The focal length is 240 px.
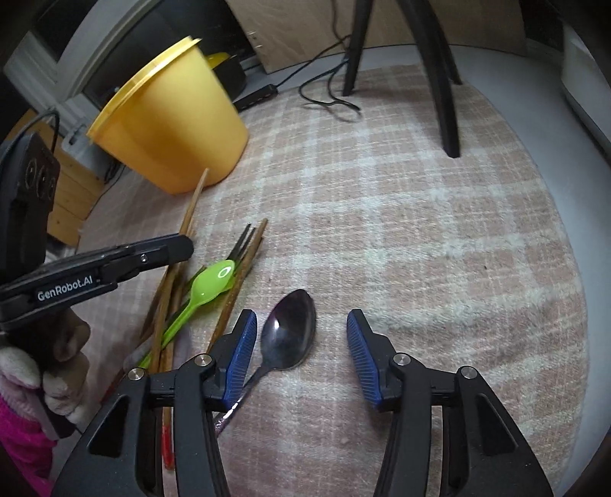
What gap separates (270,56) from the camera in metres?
0.317

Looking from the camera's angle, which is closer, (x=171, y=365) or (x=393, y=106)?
(x=171, y=365)

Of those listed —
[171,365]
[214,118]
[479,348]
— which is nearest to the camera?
[479,348]

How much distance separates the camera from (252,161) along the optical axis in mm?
222

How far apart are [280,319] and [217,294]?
0.055m

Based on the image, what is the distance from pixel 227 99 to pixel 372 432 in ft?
0.982

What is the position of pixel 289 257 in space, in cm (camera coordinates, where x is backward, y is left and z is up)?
(-15.8, 0.8, -0.2)

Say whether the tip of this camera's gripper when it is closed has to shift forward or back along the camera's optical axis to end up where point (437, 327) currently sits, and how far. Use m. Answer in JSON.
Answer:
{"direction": "back", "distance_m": 0.024}

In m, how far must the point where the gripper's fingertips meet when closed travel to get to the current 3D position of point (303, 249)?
0.048

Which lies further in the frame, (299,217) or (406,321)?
(299,217)

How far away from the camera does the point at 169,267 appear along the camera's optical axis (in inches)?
6.65

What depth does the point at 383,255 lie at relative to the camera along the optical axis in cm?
13.4

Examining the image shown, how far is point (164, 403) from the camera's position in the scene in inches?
2.39

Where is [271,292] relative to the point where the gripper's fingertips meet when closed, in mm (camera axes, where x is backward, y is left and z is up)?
(-23, 21, 11)

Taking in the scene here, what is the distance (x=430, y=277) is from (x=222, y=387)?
0.378 feet

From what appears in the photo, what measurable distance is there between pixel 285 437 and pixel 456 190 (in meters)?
0.190

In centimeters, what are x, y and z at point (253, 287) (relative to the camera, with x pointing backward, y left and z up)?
(-15.9, 3.3, -2.3)

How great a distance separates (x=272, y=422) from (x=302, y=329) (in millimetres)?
63

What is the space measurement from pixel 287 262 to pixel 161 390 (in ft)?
0.367

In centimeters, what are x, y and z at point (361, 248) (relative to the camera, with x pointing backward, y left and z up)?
(-14.1, -3.7, 0.4)

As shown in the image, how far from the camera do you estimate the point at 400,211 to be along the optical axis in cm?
14.1

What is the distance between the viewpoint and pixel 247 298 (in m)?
0.157

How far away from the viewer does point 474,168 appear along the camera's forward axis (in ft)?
0.426

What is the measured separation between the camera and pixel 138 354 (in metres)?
0.155

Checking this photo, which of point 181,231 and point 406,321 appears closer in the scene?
point 406,321

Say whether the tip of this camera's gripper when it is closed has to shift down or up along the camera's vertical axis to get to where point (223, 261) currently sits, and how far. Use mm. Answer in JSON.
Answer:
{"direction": "up", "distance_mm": 31}

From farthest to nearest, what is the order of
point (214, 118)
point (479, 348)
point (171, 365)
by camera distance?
point (214, 118), point (171, 365), point (479, 348)
